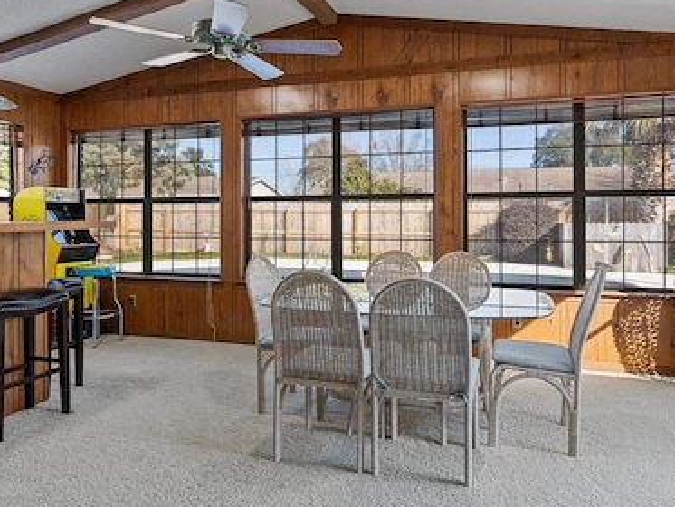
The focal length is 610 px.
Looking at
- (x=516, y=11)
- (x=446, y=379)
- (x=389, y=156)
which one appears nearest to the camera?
(x=446, y=379)

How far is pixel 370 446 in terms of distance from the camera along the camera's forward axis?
125 inches

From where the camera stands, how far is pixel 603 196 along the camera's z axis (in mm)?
4603

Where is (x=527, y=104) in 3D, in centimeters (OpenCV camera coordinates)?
(152, -119, 471)

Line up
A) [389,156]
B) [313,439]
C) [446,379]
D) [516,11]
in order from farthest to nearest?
[389,156]
[516,11]
[313,439]
[446,379]

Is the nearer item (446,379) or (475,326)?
(446,379)

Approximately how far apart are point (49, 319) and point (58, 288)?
42cm

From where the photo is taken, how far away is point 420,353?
104 inches

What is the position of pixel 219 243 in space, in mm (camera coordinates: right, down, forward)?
(-1120, -105, 5898)

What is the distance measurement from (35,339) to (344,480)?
91.7 inches

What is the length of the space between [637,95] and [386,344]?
3.09m

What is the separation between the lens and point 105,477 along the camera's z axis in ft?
9.47

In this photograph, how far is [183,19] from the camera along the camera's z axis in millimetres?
4842

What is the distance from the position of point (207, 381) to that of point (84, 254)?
2256mm

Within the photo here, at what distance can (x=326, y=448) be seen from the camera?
3.16 meters

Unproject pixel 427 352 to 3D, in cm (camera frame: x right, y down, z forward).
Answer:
(39, 42, 264)

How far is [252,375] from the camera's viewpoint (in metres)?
4.60

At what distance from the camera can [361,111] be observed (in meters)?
5.25

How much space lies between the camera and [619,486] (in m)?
2.68

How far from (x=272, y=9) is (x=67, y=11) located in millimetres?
1526

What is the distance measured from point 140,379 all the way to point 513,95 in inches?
140

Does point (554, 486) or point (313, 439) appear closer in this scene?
point (554, 486)

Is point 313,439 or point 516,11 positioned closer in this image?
point 313,439
